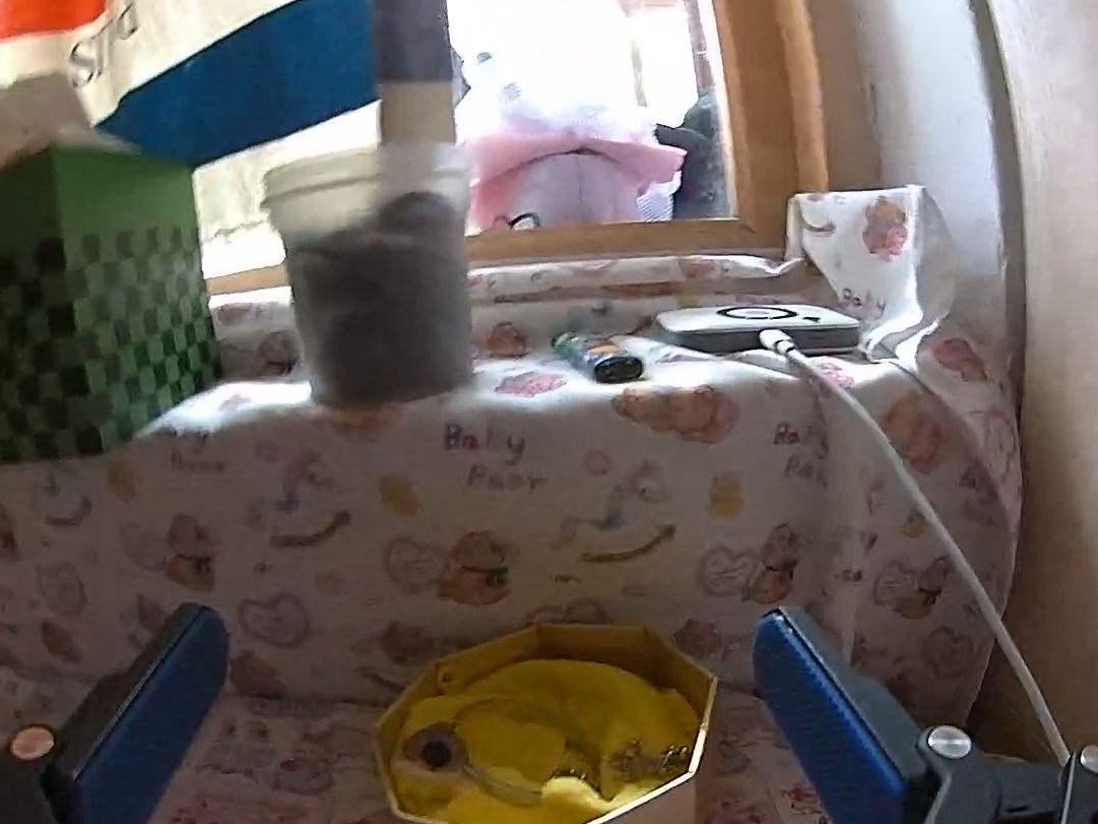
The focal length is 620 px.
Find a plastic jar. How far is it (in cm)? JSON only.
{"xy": [375, 222], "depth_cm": 22.9}
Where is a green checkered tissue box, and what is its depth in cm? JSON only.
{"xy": [37, 313], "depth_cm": 20.0}
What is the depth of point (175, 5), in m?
0.234
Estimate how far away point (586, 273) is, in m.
0.327
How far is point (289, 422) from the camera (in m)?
0.239
